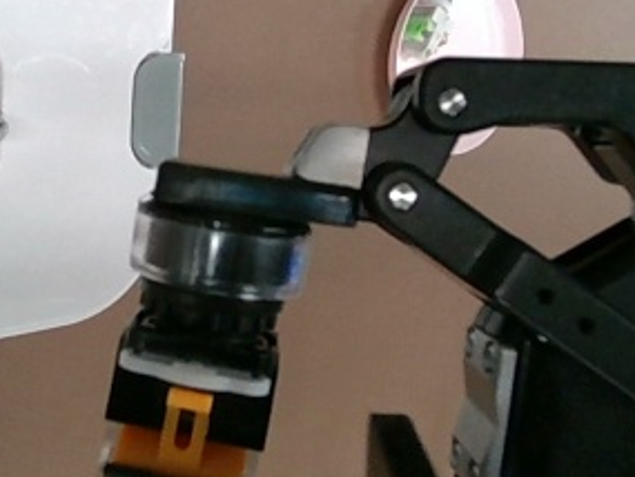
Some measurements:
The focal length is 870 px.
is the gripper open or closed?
it looks open
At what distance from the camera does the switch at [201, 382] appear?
approximately 14.4 centimeters
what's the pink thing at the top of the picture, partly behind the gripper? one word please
dish
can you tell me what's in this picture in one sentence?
a black robot gripper is over a brown surface next to a black part with a clear round top and an orange clip, with a white plastic tray or lid on the left and a small pink dish at the top.
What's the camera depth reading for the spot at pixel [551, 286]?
approximately 15.7 centimeters
